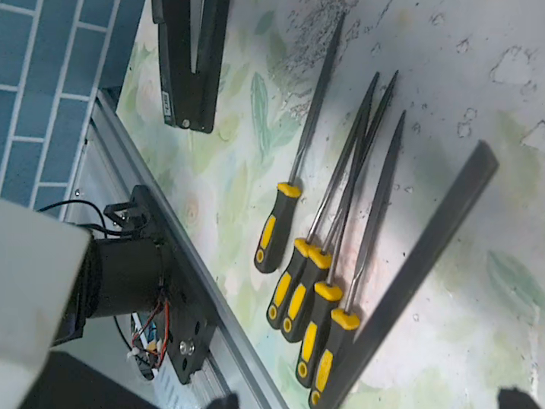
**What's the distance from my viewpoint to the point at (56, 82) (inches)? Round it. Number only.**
27

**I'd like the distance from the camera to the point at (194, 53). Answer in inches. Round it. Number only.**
18

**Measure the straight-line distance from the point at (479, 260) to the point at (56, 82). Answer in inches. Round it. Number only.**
24

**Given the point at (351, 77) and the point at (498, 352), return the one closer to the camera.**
point at (498, 352)

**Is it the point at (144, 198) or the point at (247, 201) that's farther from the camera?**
point at (144, 198)

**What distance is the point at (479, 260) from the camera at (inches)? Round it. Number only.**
10

